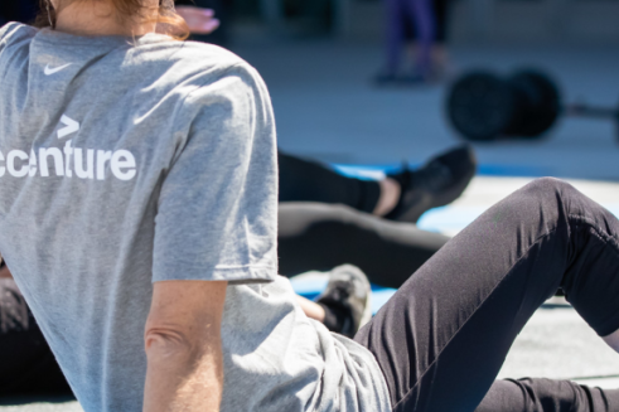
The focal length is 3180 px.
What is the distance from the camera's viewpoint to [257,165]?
14.5 ft

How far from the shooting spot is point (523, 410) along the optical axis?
5.68 metres

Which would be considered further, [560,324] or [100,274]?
[560,324]

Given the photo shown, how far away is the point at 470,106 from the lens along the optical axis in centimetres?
1847

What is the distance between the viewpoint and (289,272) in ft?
27.6

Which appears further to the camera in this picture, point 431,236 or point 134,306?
point 431,236

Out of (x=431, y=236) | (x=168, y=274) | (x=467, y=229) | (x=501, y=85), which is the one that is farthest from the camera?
(x=501, y=85)

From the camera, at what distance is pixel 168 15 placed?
15.3 feet

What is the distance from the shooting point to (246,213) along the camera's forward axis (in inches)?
173

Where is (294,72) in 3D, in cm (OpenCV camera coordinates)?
(-14, -126, 3010)

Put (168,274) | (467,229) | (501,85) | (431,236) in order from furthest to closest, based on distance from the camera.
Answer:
(501,85), (431,236), (467,229), (168,274)

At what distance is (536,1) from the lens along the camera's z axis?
37.9 metres

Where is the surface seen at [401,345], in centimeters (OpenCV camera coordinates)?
(15, 23, 515)

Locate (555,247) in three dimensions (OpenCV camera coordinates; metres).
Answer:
(0.41, 0.07, 5.29)

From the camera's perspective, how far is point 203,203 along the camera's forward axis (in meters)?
4.30

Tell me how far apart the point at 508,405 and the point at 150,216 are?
1360mm

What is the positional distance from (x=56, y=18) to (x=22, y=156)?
23cm

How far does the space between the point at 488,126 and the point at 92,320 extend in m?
13.8

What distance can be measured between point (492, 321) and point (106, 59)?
1.03 meters

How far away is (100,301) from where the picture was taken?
4.63 meters

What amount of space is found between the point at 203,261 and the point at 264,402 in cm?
54

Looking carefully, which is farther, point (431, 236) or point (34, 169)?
point (431, 236)

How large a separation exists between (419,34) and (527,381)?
2029 centimetres
